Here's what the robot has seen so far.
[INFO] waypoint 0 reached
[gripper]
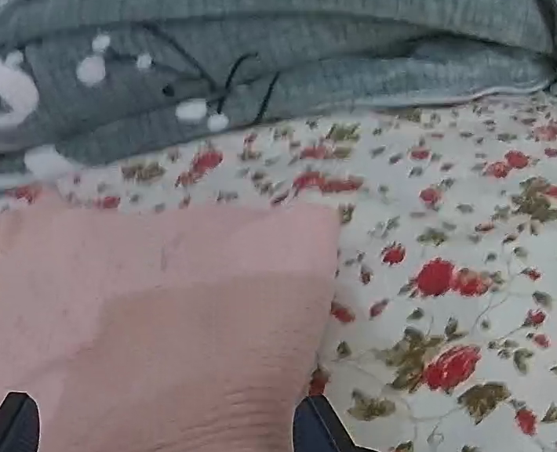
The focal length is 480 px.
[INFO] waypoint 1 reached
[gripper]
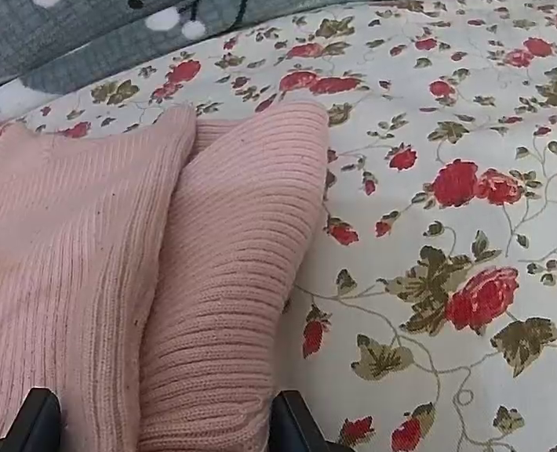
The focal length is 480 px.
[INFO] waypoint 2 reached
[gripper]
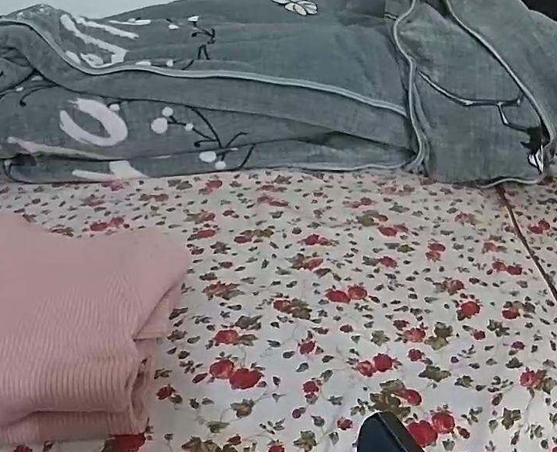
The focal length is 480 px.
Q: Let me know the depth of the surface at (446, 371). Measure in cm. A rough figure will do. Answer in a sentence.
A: Along the camera's viewing axis, the surface at (446, 371) is 37 cm out.
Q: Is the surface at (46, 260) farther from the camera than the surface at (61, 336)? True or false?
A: True.
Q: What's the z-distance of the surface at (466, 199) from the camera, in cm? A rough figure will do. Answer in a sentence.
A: The estimated depth of the surface at (466, 199) from the camera is 65 cm.
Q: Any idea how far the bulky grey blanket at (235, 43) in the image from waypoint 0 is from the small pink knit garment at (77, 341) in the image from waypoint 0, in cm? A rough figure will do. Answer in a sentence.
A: In the real scene, the bulky grey blanket at (235, 43) in the image from waypoint 0 and the small pink knit garment at (77, 341) in the image from waypoint 0 are separated by 23 cm, point to point.
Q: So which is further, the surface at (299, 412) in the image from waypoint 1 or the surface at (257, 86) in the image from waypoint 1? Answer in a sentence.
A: Looking at the surface at (299, 412) in the image from waypoint 1 and the surface at (257, 86) in the image from waypoint 1, the one further back is the surface at (257, 86) in the image from waypoint 1.
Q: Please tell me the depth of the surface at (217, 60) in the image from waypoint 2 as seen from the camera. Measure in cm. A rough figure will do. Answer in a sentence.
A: In camera coordinates, the surface at (217, 60) in the image from waypoint 2 has a depth of 66 cm.
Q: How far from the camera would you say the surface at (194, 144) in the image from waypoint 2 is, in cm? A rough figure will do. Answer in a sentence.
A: In camera coordinates, the surface at (194, 144) in the image from waypoint 2 has a depth of 66 cm.
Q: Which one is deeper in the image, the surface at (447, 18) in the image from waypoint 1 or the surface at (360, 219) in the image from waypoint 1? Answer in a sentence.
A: When the surface at (360, 219) in the image from waypoint 1 and the surface at (447, 18) in the image from waypoint 1 are compared by camera distance, the farther is the surface at (447, 18) in the image from waypoint 1.
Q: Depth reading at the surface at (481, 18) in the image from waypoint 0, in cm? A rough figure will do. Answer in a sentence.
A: The distance between the lens and the surface at (481, 18) in the image from waypoint 0 is 31 cm.
